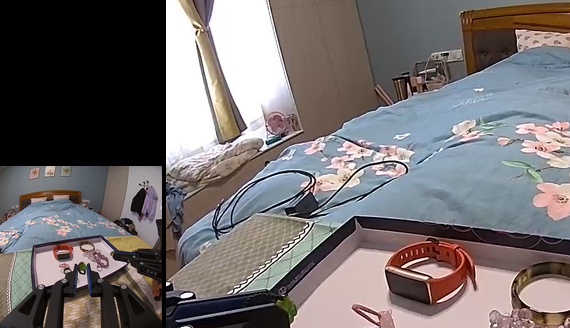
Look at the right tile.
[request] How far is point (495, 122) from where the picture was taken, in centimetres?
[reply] Looks like 79.7 centimetres.
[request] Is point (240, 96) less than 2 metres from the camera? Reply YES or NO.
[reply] NO
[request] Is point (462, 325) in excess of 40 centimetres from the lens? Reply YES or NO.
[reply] NO
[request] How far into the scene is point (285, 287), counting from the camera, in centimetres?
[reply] Roughly 28.6 centimetres.
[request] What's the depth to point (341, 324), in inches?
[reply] Close to 10.1 inches.
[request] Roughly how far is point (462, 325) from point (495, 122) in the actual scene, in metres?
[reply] About 0.658 metres.
